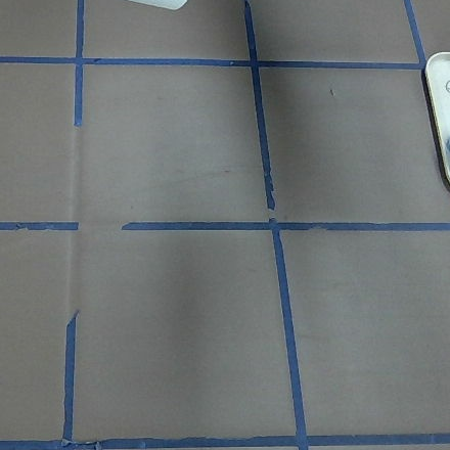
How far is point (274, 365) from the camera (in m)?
0.78
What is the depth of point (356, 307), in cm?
82.1
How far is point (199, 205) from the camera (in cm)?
87.1
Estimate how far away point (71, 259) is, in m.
0.83
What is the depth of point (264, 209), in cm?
87.3
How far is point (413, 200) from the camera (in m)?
0.89
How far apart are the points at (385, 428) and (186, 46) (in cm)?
52.6
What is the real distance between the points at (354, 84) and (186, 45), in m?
0.23
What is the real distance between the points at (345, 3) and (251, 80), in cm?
20.6
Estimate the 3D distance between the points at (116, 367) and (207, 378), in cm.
9.9
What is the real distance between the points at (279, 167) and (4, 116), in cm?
35.9
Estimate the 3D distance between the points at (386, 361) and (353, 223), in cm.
16.2
